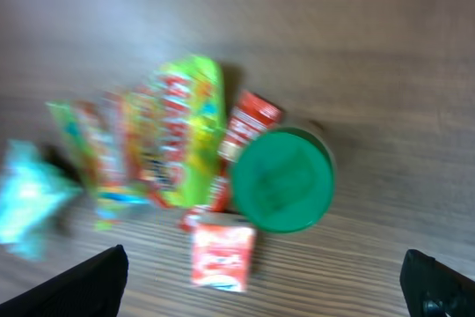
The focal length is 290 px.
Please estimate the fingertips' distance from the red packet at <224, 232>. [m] 0.162
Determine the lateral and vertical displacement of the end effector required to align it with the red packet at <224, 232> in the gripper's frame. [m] left by 0.035; down by 0.093
